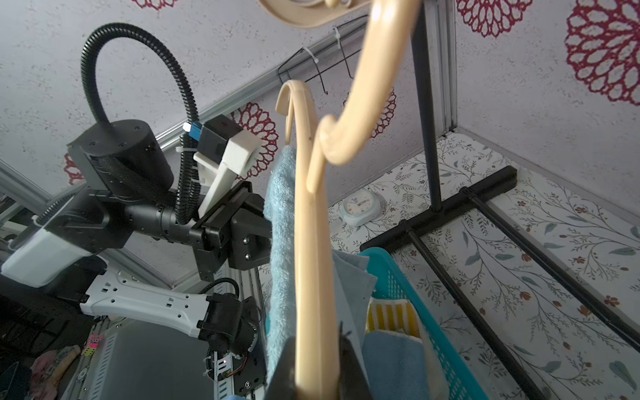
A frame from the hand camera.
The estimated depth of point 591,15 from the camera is 419 millimeters.
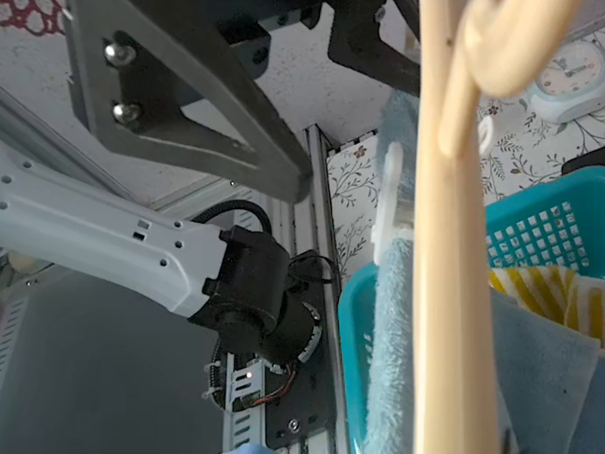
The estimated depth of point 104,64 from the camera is 172 millimeters.
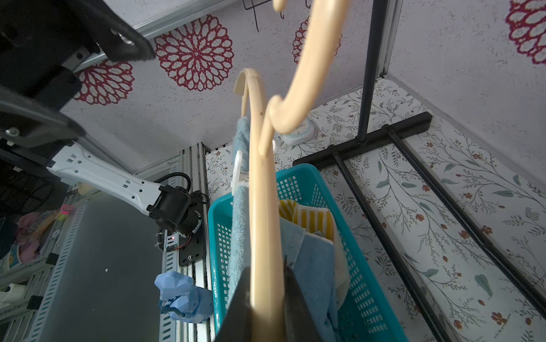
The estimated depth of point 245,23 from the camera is 541 millimeters.
